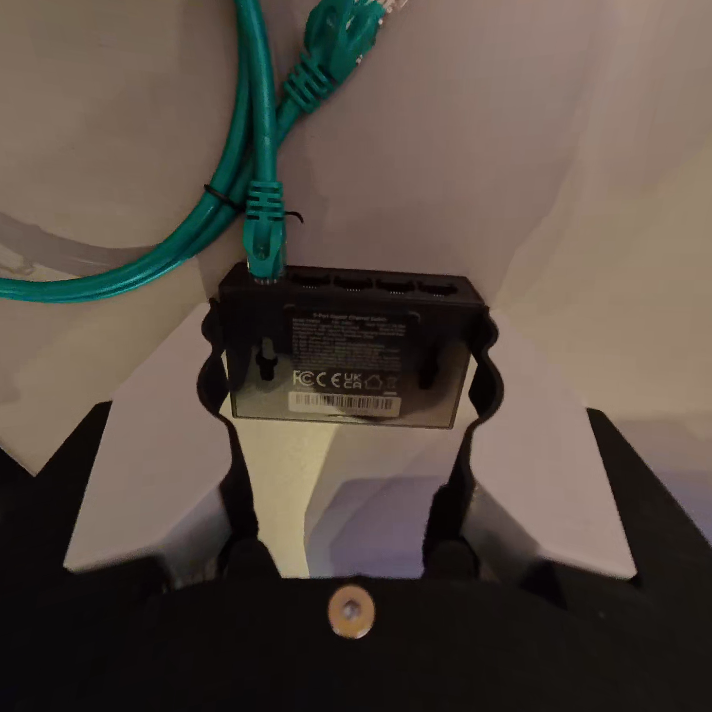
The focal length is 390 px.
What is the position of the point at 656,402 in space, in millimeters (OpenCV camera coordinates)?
(130, 20, 174)

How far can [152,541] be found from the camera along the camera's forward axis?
0.201ft

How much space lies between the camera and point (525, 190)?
0.128 metres

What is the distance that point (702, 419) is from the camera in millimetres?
179

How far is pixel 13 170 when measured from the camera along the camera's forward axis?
122mm

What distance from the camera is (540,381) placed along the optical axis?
0.315 feet

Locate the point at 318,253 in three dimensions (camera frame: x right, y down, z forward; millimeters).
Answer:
(-14, -37, 138)

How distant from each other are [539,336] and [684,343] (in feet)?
0.190

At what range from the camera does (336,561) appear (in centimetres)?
23.2

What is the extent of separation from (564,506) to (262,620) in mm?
51

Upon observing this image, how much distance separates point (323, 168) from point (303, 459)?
0.424 feet

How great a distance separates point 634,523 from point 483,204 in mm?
101

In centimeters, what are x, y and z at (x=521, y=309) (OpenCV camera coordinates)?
(6.3, -1.8, 15.0)

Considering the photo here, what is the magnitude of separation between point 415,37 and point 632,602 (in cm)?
13.5

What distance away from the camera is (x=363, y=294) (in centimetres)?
12.3

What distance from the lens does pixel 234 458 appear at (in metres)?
0.075

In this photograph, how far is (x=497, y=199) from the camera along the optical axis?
0.129 meters
